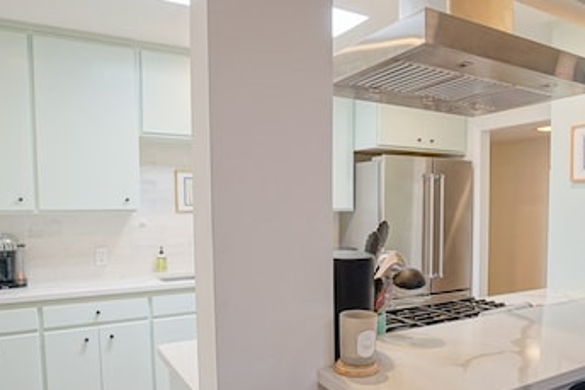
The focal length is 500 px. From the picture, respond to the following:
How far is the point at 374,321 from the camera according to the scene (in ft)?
3.92

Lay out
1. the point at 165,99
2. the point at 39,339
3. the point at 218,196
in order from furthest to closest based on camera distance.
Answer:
the point at 165,99, the point at 39,339, the point at 218,196

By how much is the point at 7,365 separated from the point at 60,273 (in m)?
0.76

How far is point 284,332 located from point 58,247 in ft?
9.03

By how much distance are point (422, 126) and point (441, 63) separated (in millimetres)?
2417

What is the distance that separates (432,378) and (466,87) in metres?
1.10

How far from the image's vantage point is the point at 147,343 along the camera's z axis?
3.14m

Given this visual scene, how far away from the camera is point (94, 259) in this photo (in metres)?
3.57

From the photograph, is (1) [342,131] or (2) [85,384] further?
(1) [342,131]

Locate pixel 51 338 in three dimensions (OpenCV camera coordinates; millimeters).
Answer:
(-1315, 806, 2924)

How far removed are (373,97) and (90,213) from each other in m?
2.32

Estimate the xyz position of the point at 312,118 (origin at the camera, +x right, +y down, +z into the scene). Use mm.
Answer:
(53, -177, 1223)

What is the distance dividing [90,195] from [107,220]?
35cm

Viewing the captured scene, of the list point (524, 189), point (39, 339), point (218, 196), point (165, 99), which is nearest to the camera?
point (218, 196)

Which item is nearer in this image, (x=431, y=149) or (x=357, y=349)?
(x=357, y=349)

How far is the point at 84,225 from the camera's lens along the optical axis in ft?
11.7

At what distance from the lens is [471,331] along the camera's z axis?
5.33 ft

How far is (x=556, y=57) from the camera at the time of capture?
1626 mm

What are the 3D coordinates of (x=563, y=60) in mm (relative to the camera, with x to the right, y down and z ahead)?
(915, -451, 1645)

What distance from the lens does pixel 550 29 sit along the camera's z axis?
295cm

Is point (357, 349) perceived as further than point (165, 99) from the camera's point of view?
No

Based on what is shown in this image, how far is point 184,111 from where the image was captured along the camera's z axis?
3596mm

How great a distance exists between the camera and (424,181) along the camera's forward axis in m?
3.72
